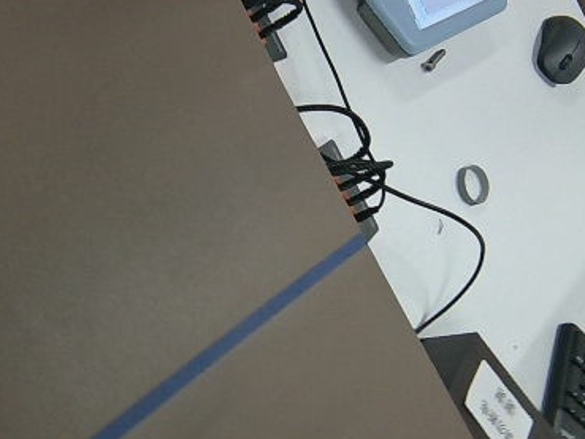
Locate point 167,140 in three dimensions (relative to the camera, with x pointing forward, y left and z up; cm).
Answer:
(44.2, 7.6, 4.8)

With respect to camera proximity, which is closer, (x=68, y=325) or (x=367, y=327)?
(x=68, y=325)

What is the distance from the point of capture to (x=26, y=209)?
1.232 ft

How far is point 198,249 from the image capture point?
43.9cm

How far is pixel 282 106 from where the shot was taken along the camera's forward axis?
1.666 feet

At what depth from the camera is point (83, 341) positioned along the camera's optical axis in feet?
1.247

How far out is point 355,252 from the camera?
52.1cm

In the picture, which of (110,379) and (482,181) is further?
(482,181)

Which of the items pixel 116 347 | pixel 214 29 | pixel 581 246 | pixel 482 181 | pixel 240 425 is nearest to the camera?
pixel 116 347

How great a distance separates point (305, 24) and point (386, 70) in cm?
11.0

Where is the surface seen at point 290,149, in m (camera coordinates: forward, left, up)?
(0.504, 0.001, 0.048)

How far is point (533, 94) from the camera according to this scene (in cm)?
92.4

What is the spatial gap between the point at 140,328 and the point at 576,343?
0.583 metres

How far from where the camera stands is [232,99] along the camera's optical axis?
1.577ft

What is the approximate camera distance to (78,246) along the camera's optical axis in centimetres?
39.0

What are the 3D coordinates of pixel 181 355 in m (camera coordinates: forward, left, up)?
(0.415, 0.063, -0.078)

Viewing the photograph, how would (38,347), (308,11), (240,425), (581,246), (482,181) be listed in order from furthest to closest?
(581,246) → (482,181) → (308,11) → (240,425) → (38,347)

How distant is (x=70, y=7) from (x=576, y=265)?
27.04 inches

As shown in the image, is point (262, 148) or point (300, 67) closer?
point (262, 148)

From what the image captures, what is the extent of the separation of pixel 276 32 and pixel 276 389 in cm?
34.0

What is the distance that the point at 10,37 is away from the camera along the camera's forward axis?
39.1 cm

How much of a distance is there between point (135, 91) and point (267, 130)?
9.9 centimetres

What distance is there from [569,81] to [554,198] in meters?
0.167
